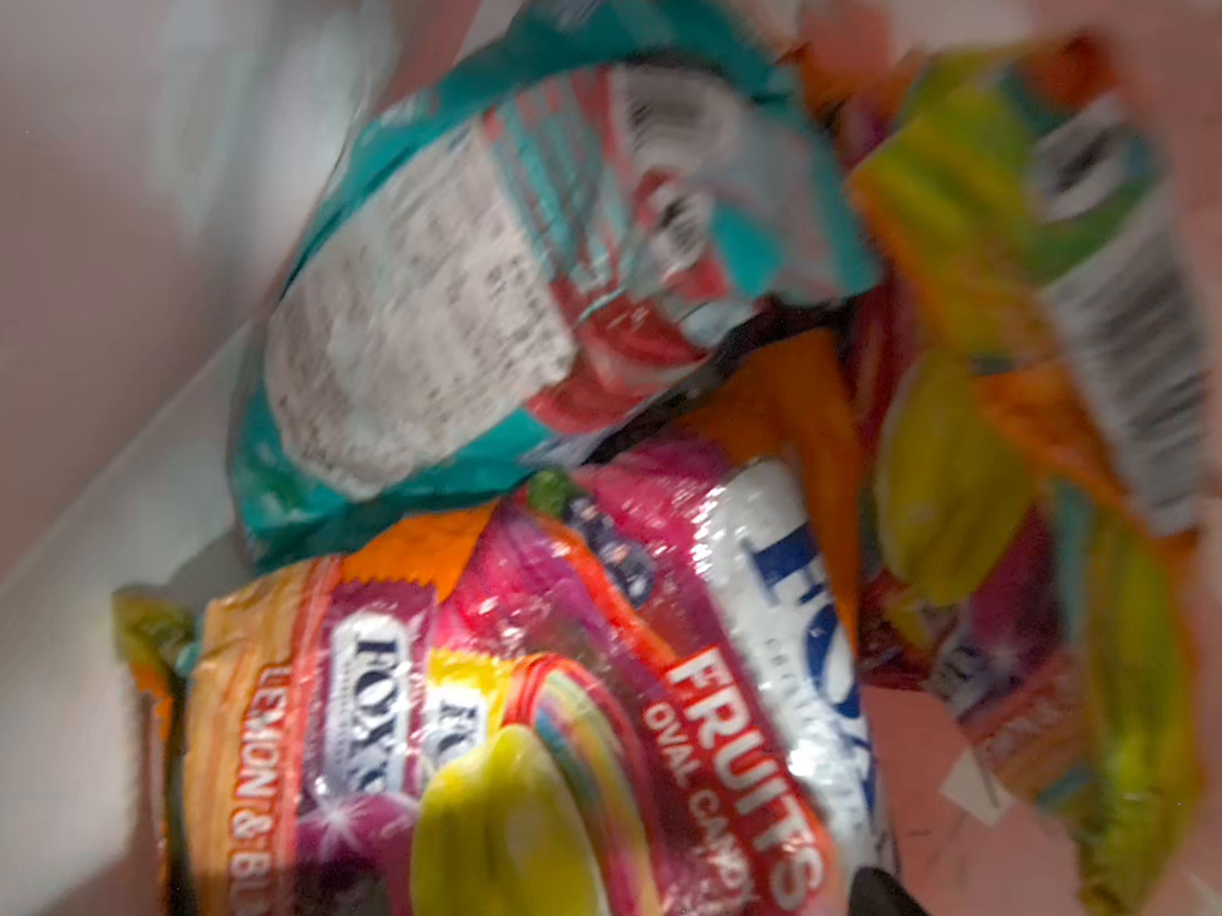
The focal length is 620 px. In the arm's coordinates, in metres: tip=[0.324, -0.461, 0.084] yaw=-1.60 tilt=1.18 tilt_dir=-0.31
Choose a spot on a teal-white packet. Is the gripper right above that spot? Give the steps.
Teal-white packet: at (521, 300)
Going straight down, the gripper lands at: (602, 903)
Offset right in the image ≈ -0.036 m
Offset up in the image ≈ 0.079 m
Image right, in the arm's axes = (cos(yaw), sin(yaw)) = (cos(-1.60), sin(-1.60)) = (-0.029, -1.000)
Image up, in the arm's axes = (-sin(yaw), cos(yaw)) = (1.000, -0.029)
Move = offset right · image right + offset up · image up = -0.036 · (-0.029, -1.000) + 0.079 · (1.000, -0.029) = (0.080, 0.034) m
Goal = tip + move = (0.324, -0.461) + (0.080, 0.034) = (0.404, -0.427) m
Length of the move = √(0.080² + 0.034²) = 0.087 m
Lined up (within 0.02 m)? 0.087 ≥ 0.02, so no
